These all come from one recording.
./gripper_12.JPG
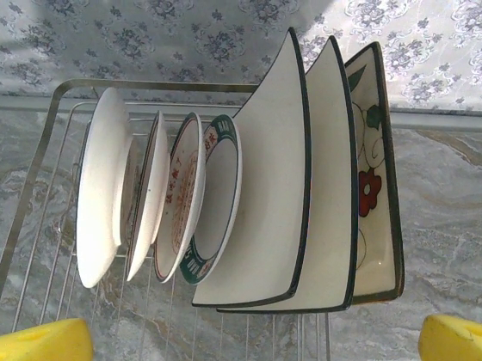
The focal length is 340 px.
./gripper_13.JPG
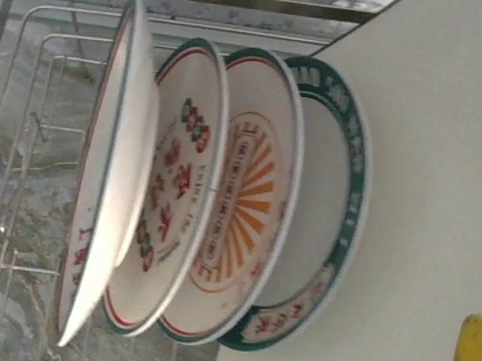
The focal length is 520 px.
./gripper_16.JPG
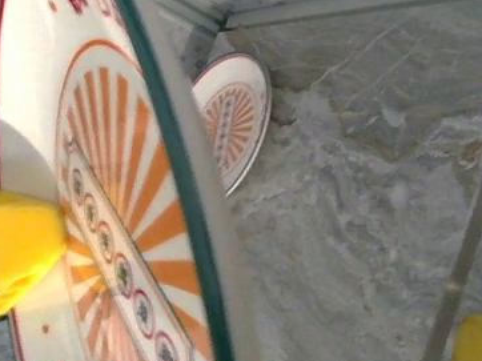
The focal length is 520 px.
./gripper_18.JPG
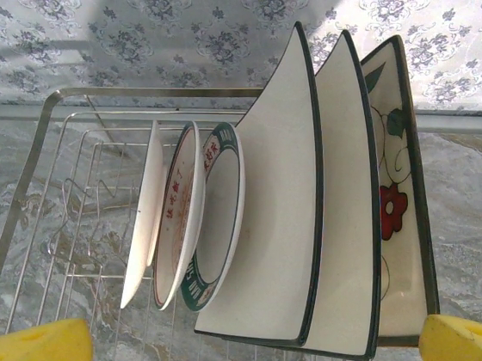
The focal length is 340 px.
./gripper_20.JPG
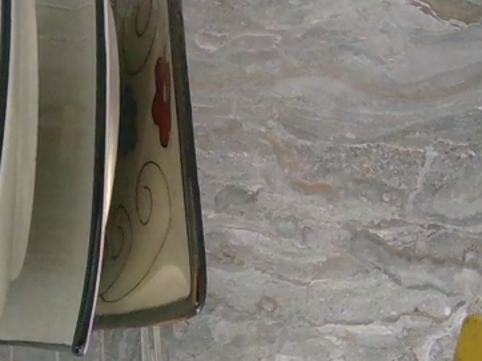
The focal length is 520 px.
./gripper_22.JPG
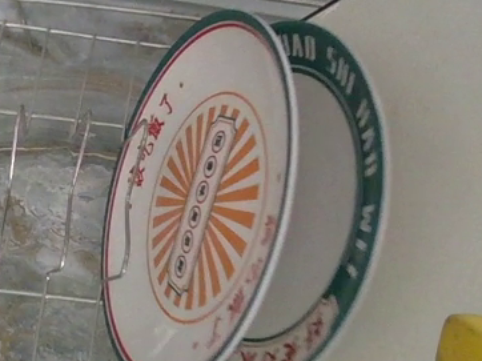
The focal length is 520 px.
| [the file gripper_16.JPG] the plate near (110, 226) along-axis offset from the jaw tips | 0.050 m |
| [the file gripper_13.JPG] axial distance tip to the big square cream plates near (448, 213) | 0.125 m |
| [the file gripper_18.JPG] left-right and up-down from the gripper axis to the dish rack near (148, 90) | 0.110 m to the left and 0.032 m up |
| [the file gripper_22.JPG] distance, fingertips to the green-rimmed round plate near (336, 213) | 0.128 m |
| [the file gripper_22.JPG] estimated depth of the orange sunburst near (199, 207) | 0.250 m |
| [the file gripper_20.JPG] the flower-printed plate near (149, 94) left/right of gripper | left |
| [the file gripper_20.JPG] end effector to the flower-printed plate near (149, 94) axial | 0.143 m |
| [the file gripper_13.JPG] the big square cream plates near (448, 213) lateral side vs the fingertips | right |
